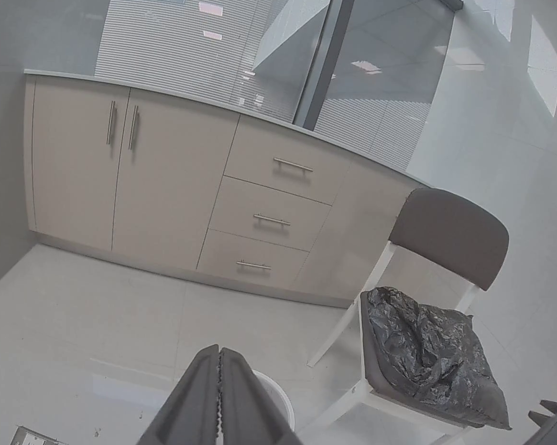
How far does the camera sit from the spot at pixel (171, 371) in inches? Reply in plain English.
Approximately 26.5 in.

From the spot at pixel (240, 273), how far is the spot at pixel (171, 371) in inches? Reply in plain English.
My estimate is 19.7 in.

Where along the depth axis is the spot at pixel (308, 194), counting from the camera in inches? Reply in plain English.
37.7 in from the camera.

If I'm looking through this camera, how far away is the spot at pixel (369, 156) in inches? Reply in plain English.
The spot at pixel (369, 156) sits about 37.1 in away.

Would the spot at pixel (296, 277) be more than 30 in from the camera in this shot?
yep

